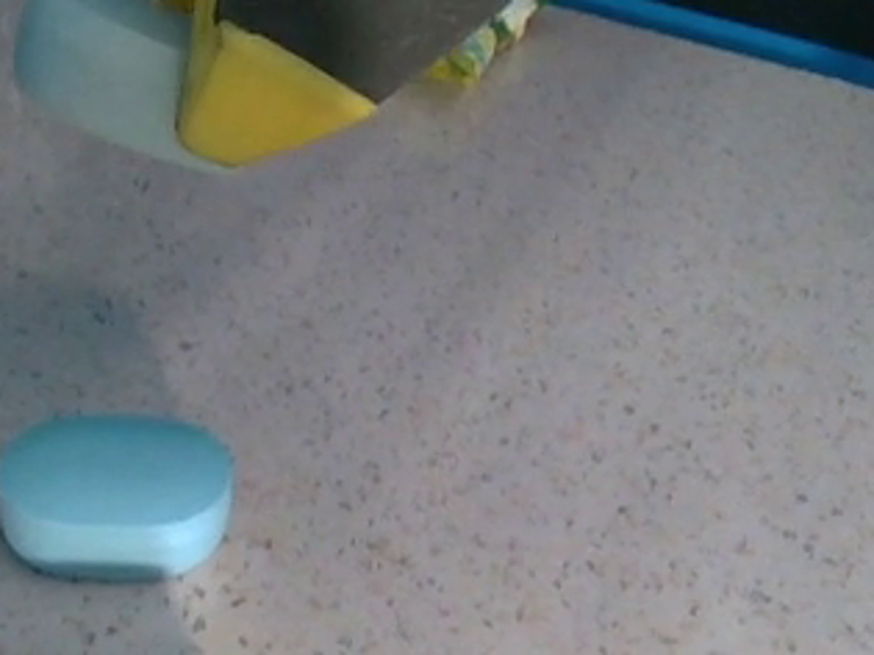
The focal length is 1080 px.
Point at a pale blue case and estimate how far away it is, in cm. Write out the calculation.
Position in the image: (106, 498)
Edge pixels: (113, 417), (113, 578)
Span in pixels = 578 - 417 = 161 px
True span ≈ 4.2 cm
Depth = focal length · true span / span in pixels = 1080 · 4.2 / 161 = 28.2 cm
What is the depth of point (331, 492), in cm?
30.5
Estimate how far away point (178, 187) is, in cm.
42.6
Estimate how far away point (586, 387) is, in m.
0.353
